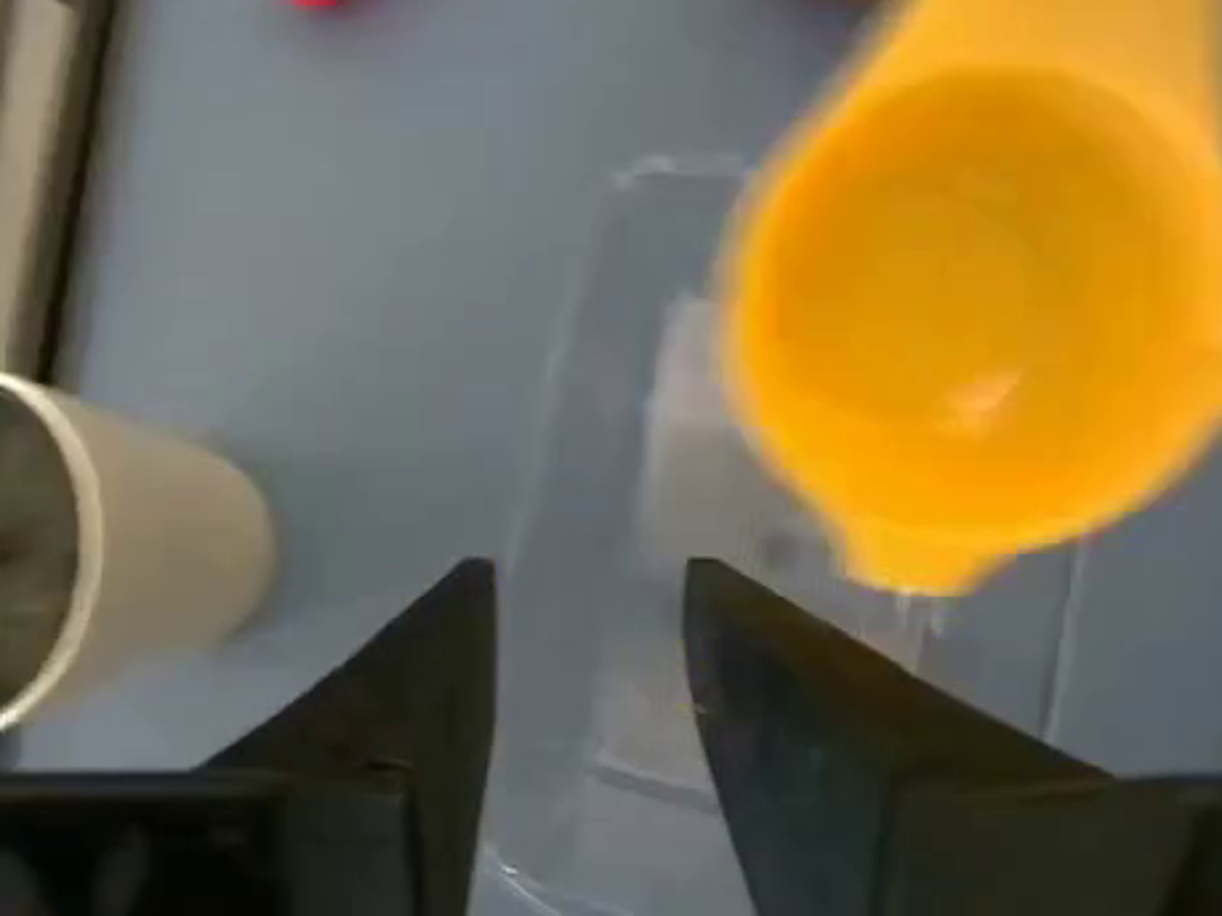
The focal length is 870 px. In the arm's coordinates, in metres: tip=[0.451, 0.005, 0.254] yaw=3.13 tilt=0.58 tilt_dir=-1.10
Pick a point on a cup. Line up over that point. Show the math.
Cup: at (986, 331)
Going straight down, the gripper lands at: (723, 586)
Offset right in the image ≈ 0.053 m
Offset up in the image ≈ 0.038 m
Image right, in the arm's axes = (cos(yaw), sin(yaw)) = (cos(3.13), sin(3.13)) = (-1.000, 0.012)
Image up, in the arm's axes = (-sin(yaw), cos(yaw)) = (-0.012, -1.000)
Move = offset right × image right + offset up × image up = 0.053 × (-1.000, 0.012) + 0.038 × (-0.012, -1.000) = (-0.053, -0.037) m
Goal = tip + move = (0.451, 0.005) + (-0.053, -0.037) = (0.398, -0.032) m
Distance to move = √((-0.053)² + (-0.037)²) = 0.065 m
Lined up before the move (within 0.02 m)? 0.065 ≥ 0.02, so no
